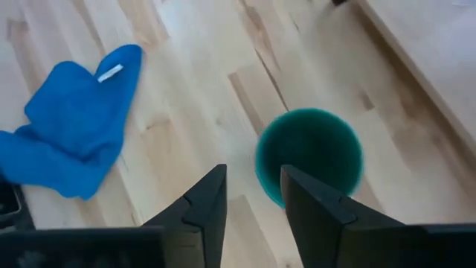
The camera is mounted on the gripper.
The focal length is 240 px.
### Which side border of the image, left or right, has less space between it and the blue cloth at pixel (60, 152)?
Left.

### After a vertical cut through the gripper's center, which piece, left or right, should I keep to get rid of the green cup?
Left.

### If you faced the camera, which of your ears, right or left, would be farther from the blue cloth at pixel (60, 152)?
Left.

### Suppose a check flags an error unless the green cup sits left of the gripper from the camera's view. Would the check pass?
No.

